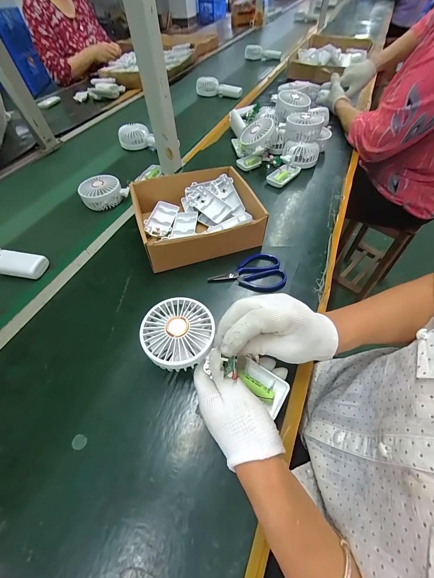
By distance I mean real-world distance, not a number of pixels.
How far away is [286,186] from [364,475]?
1.779 ft

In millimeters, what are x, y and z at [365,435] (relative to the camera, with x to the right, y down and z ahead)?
(175, 173, 294)

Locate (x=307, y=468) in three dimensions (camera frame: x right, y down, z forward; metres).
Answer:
(0.120, 0.237, 0.330)

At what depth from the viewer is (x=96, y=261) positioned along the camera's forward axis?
0.444 meters

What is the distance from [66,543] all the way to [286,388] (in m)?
0.266

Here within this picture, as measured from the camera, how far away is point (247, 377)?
285 mm

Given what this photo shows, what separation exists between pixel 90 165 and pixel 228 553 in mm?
921

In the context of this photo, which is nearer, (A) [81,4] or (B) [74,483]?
(B) [74,483]

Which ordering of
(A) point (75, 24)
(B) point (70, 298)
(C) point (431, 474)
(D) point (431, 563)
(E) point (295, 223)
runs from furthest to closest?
(A) point (75, 24)
(E) point (295, 223)
(B) point (70, 298)
(C) point (431, 474)
(D) point (431, 563)

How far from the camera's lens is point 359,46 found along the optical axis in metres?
1.207

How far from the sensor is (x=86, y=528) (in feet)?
0.817

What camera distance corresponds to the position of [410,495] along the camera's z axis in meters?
0.197

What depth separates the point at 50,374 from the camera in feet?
1.073

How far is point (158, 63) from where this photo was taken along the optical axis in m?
0.449

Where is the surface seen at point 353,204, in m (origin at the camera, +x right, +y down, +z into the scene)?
(0.452, -0.280, 0.825)

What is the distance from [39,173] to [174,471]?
0.820 metres

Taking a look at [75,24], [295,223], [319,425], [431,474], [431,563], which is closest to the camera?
[431,563]

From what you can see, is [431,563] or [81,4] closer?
[431,563]

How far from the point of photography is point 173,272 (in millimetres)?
431

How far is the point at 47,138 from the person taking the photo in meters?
0.711

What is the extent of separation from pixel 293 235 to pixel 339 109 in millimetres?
543

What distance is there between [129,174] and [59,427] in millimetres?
691
